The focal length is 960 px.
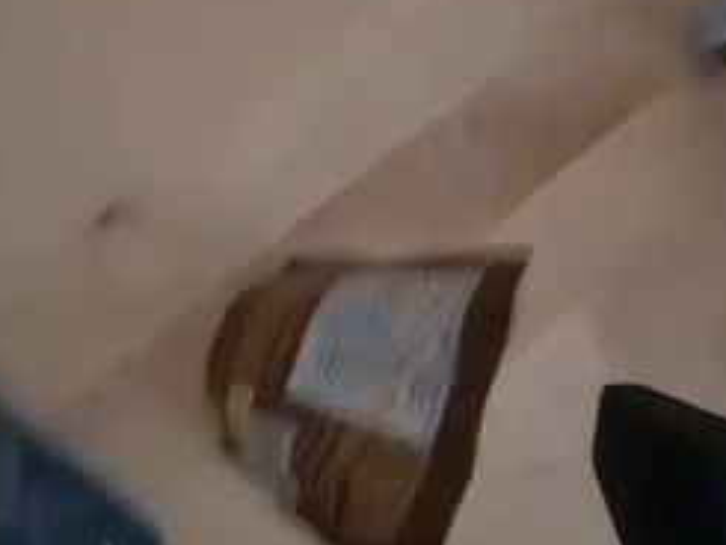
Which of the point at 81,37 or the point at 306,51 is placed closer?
the point at 81,37

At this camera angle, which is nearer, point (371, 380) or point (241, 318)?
point (371, 380)

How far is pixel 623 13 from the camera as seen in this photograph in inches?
14.70

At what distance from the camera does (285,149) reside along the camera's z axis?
31.8 centimetres

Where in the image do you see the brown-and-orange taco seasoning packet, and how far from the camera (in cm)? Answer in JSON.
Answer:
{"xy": [360, 410], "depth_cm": 24.0}

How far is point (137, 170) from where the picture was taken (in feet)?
0.974

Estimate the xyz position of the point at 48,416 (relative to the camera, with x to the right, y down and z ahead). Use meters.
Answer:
(-0.098, 0.045, 0.288)

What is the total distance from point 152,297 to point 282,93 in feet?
0.262

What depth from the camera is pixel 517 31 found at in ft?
1.162

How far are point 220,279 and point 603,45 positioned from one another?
0.169 metres

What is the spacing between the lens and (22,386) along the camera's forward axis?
28.4 cm

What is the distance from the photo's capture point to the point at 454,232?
0.347m

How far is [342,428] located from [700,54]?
0.229 meters

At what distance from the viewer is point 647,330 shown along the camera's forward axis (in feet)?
1.265

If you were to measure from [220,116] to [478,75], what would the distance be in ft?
0.317

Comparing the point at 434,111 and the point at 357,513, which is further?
the point at 434,111

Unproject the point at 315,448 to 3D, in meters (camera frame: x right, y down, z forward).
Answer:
(-0.013, 0.045, 0.249)

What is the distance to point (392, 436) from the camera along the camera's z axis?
0.228 metres
